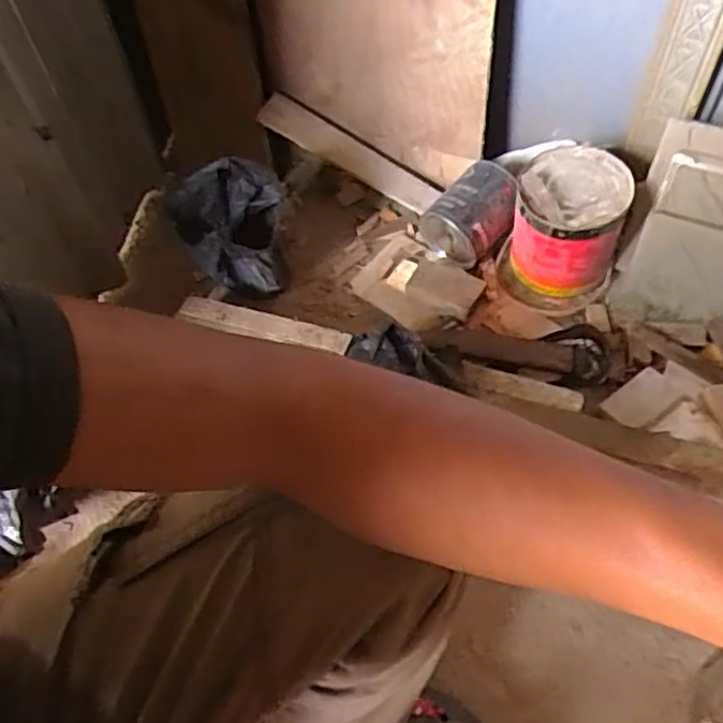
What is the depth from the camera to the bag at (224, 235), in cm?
91.5
